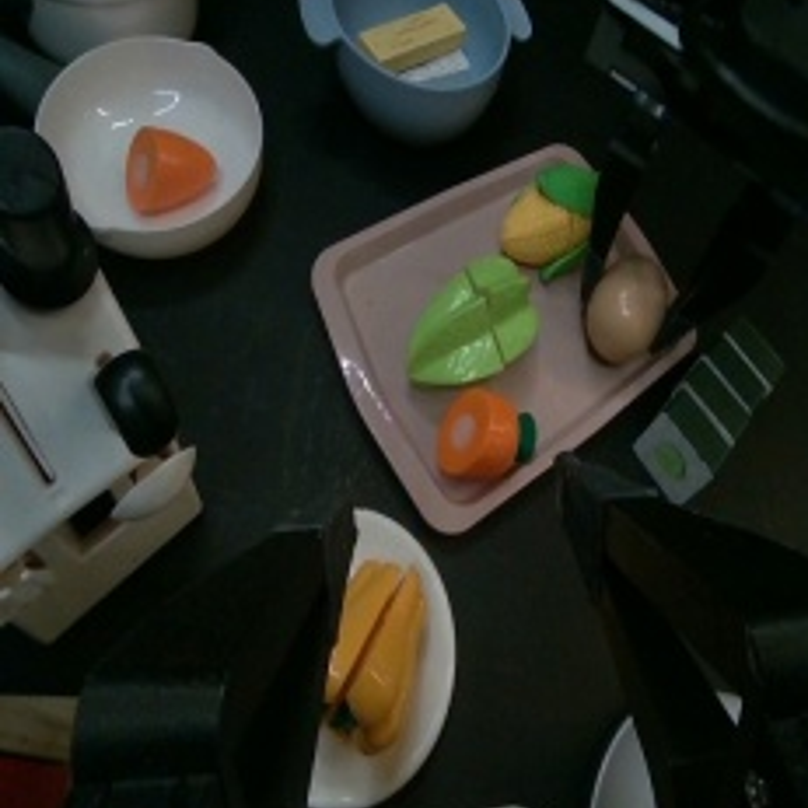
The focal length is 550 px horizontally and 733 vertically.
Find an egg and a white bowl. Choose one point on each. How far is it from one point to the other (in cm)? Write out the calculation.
Egg: pixel (631, 313), depth ~ 30.9 cm
White bowl: pixel (103, 124), depth ~ 32.4 cm
Offset across the image ~ 32.2 cm
Depth offset = 32.4 - 30.9 = 1.5 cm
Straight-line distance = sqrt(offset across the image**2 + depth offset**2) = sqrt(32.2**2 + 1.5**2) = 32.2 cm
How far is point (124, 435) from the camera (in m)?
0.180
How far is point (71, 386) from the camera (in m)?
0.181
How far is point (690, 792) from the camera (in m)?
0.061
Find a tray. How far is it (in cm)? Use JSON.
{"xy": [379, 292], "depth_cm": 33.5}
